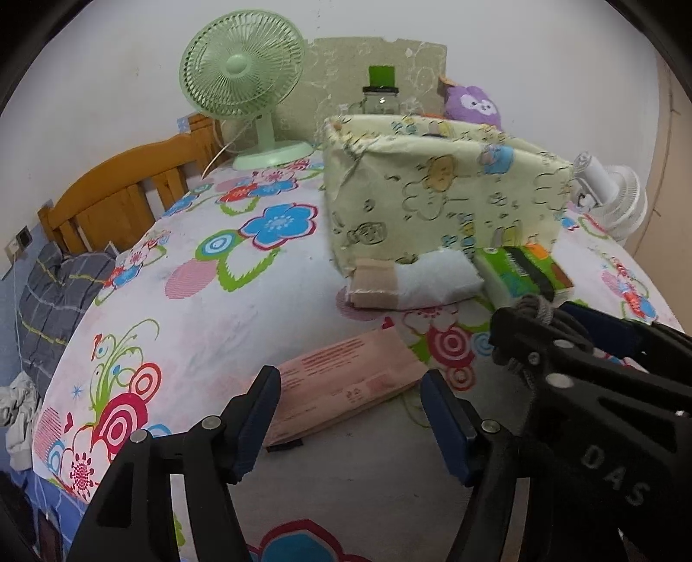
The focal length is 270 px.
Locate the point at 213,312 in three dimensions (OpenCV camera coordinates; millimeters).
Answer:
(-97, 7, 173)

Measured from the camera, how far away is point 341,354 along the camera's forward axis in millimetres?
135

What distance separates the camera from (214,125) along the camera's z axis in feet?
1.514

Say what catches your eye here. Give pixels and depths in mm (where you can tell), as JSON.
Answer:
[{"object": "flat pink packet", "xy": [346, 385], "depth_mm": 122}, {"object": "floral-cloth table", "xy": [182, 329], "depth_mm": 162}, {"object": "wooden chair", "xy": [117, 203]}]

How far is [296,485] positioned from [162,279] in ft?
0.706

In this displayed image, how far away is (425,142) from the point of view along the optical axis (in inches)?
4.74

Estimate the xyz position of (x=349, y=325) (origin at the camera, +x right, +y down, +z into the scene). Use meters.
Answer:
(0.001, 0.014, 0.160)

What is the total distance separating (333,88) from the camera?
46.6cm

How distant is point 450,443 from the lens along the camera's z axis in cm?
7.4

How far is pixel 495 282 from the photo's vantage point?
15.4 cm

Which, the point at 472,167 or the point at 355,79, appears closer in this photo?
the point at 472,167

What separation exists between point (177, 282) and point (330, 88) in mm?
554

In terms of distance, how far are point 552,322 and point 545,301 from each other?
0.040 ft

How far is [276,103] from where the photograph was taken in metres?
0.348

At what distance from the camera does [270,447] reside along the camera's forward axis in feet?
0.354

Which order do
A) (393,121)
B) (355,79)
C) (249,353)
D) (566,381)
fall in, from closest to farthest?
(566,381)
(249,353)
(393,121)
(355,79)

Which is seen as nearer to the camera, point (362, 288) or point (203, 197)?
point (362, 288)

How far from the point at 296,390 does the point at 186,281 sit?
154 mm
